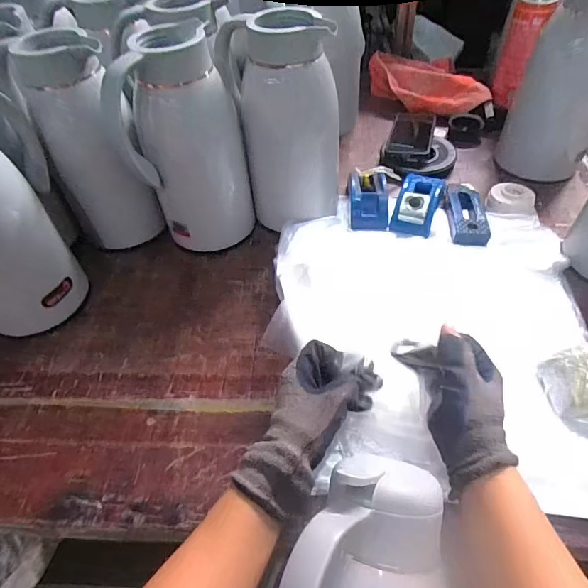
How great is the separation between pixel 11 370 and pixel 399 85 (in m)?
0.86

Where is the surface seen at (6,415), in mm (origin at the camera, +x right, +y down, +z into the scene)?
(-334, 142, 496)

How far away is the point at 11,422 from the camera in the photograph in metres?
0.49

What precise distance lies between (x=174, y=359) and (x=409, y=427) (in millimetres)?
290

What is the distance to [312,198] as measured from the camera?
2.140ft

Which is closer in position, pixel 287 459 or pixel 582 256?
pixel 287 459

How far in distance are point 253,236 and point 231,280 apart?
9.3 centimetres

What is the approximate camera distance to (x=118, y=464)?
452 mm

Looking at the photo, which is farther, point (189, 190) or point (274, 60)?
point (189, 190)

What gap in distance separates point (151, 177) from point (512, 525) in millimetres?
524

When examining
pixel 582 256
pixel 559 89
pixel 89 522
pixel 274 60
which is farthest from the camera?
pixel 559 89

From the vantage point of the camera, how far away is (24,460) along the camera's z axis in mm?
463

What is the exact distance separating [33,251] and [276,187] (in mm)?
325

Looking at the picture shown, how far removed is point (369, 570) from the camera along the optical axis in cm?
31.2

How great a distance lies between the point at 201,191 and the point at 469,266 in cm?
38.1

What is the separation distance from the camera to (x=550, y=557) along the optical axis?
11.93 inches

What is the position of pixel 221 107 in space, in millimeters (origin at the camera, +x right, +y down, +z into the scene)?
(-91, -232, 532)

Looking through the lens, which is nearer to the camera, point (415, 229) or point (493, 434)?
point (493, 434)

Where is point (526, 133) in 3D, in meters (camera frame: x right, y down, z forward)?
(0.386, -0.267, 0.710)

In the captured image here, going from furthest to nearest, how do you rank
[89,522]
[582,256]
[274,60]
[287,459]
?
[582,256] > [274,60] > [89,522] > [287,459]

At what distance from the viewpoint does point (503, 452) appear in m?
0.35

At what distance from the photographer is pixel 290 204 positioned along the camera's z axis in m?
0.65

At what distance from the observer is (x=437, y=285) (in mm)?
565
